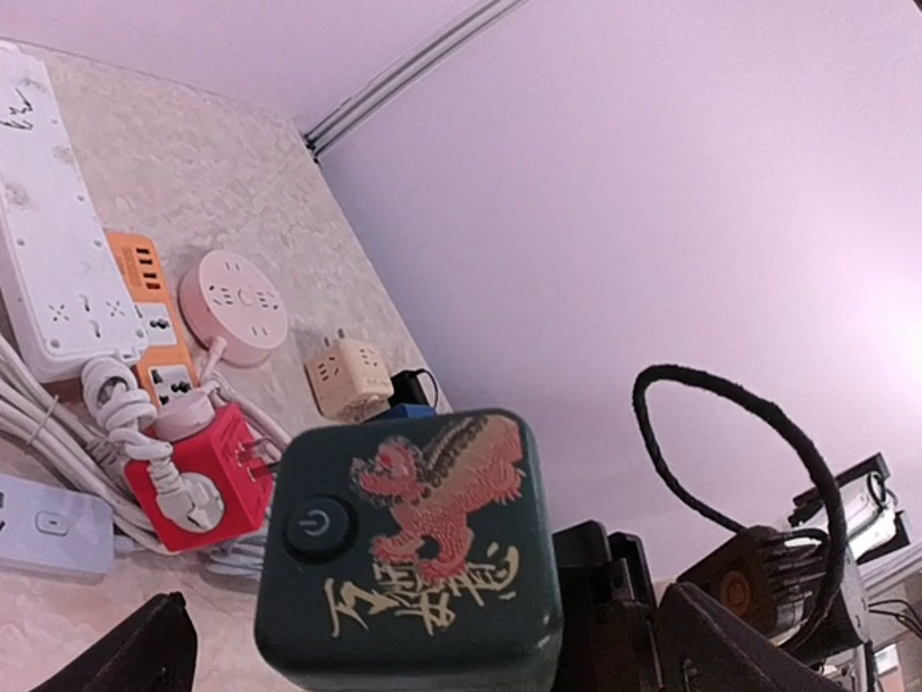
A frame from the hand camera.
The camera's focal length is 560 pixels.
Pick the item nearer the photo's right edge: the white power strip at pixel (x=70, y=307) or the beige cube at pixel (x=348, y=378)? the beige cube
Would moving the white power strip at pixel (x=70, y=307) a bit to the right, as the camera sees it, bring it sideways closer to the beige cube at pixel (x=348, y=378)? yes
